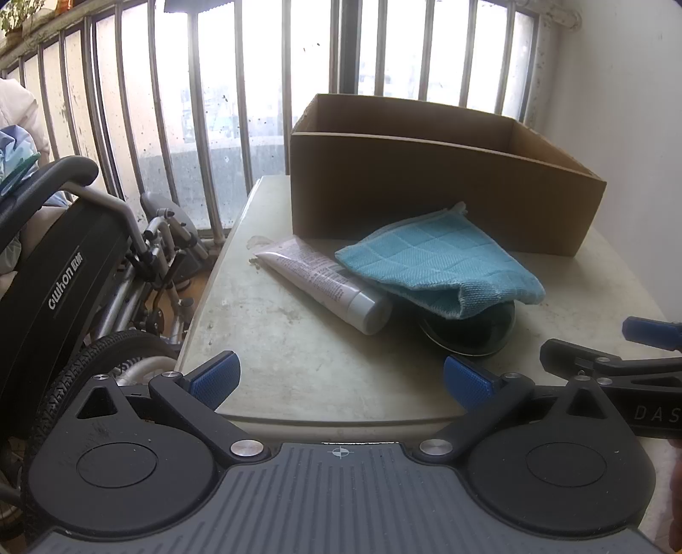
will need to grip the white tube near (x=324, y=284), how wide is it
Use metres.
Approximately 0.037 m.
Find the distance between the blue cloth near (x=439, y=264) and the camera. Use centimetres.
Approximately 21.6 cm.
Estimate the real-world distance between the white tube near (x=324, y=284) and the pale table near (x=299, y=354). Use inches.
Approximately 2.3 in.
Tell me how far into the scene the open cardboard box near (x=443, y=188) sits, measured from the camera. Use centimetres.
Approximately 29.4 cm.
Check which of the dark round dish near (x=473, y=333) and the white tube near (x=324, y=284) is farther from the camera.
The white tube.
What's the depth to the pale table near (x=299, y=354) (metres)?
Approximately 0.226 m.
